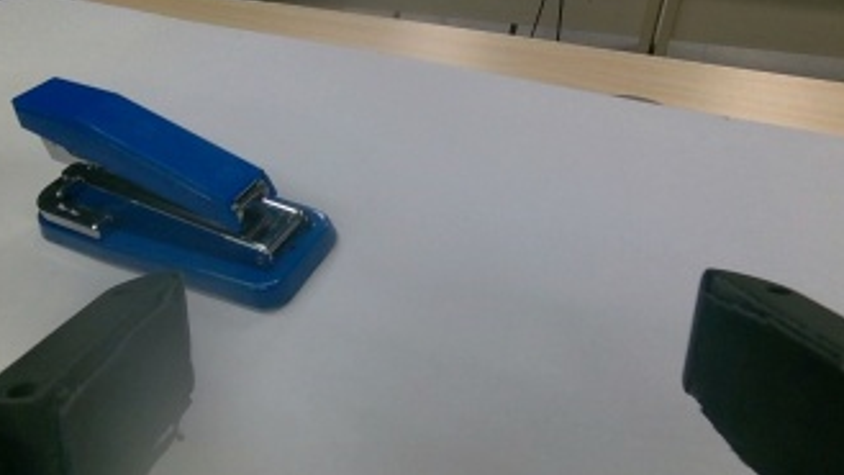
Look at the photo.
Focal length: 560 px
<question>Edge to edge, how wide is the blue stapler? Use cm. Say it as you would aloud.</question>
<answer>six centimetres</answer>
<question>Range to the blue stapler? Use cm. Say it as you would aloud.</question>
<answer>twenty-two centimetres</answer>
